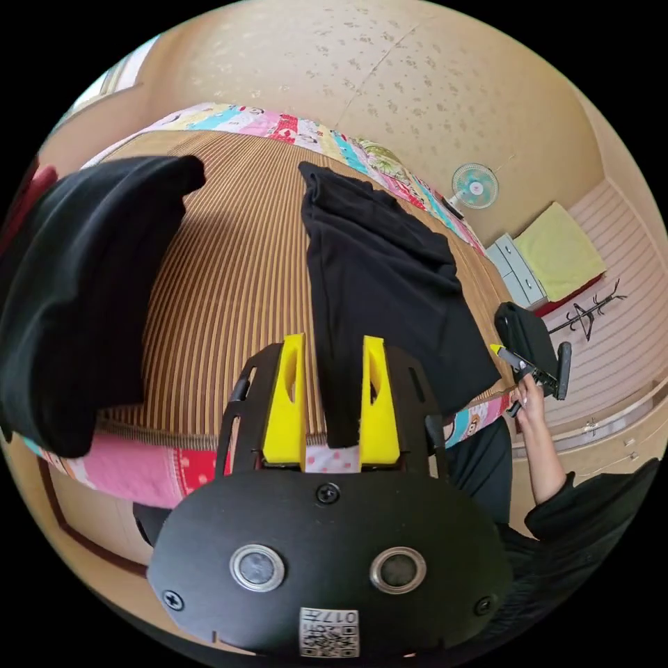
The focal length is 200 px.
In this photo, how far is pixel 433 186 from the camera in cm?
141.5

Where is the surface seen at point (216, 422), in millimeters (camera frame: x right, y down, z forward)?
(-128, 87, 176)

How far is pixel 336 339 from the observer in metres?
0.287

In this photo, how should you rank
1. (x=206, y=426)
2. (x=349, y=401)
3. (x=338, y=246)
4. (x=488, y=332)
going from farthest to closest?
(x=488, y=332) → (x=338, y=246) → (x=349, y=401) → (x=206, y=426)

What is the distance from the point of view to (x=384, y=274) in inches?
15.14

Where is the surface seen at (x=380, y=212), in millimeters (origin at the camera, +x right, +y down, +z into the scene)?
(126, -372, 495)

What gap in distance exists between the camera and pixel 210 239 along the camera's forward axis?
25.2 cm

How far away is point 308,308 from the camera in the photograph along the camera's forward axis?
288mm

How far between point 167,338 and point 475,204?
2.162m

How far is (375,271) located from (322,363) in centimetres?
23.1

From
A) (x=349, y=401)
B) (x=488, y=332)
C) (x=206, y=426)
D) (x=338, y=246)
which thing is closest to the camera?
(x=206, y=426)

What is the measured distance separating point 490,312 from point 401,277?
0.672m

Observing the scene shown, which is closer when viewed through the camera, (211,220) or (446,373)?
(211,220)

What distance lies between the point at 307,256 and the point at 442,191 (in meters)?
2.068

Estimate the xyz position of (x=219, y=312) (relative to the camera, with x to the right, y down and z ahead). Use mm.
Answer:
(-149, -36, 223)

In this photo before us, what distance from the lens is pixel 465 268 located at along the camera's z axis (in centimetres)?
79.3

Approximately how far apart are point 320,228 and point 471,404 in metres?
0.518

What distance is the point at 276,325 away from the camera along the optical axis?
0.253 metres

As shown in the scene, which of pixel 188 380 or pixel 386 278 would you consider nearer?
pixel 188 380

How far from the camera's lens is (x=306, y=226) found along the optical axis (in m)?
0.353

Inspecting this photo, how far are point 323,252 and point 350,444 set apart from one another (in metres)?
0.315

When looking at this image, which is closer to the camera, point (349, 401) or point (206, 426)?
point (206, 426)

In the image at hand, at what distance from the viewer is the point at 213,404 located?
0.182 meters
